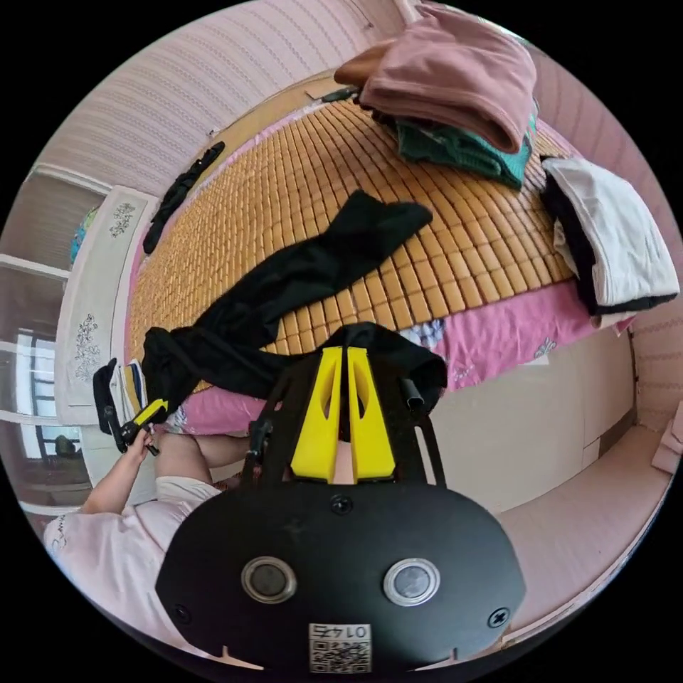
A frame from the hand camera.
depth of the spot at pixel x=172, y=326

Approximately 46.0 centimeters.

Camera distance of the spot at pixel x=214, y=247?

41.7 centimeters, roughly.

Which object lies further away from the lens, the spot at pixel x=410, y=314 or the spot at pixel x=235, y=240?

It would be the spot at pixel x=235, y=240.

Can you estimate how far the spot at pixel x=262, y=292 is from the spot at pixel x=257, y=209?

Estimated: 23.7 centimeters.

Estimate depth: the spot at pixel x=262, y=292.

Somewhere near 30.2 centimeters.

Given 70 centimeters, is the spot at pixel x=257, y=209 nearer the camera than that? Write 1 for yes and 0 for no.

1

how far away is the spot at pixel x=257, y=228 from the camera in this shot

The depth is 35.0 centimeters.

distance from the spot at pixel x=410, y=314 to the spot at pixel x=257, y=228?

Close to 35.4 centimeters.

